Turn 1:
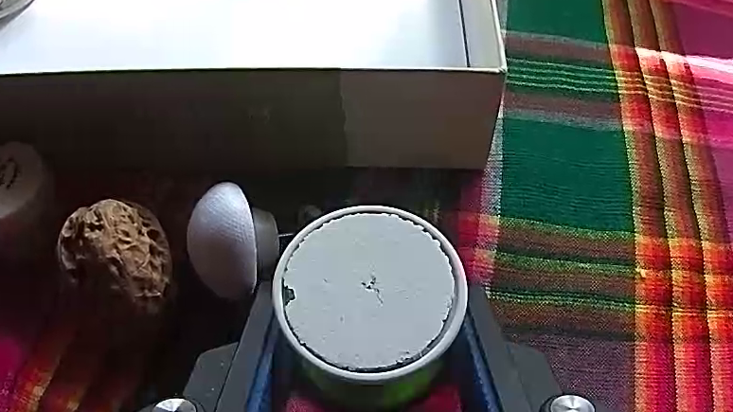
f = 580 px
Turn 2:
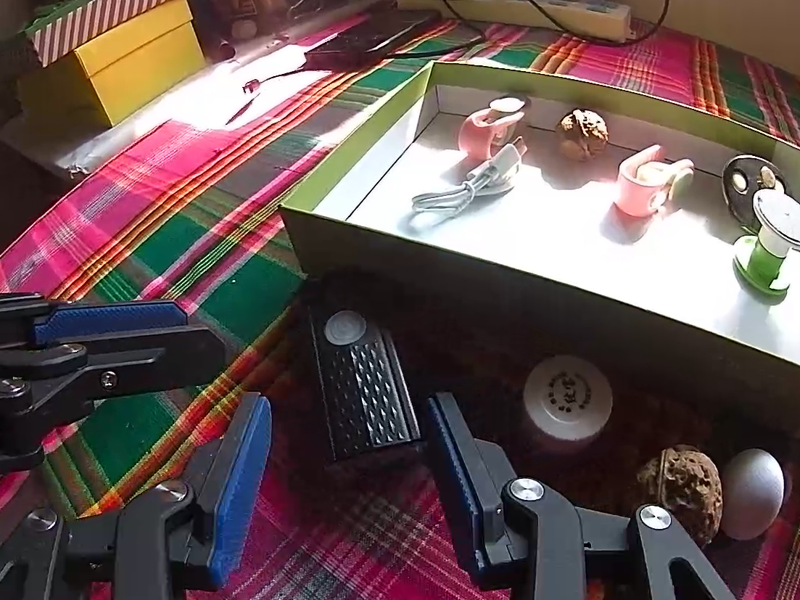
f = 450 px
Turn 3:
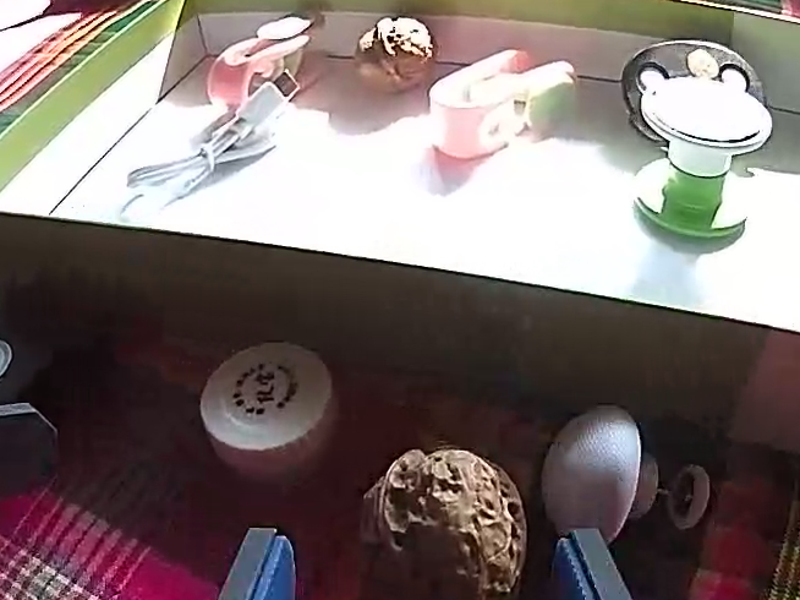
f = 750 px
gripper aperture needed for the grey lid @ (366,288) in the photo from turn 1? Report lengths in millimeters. approximately 34 millimeters
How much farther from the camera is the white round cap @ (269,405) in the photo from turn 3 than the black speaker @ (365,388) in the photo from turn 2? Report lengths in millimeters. 22 millimeters
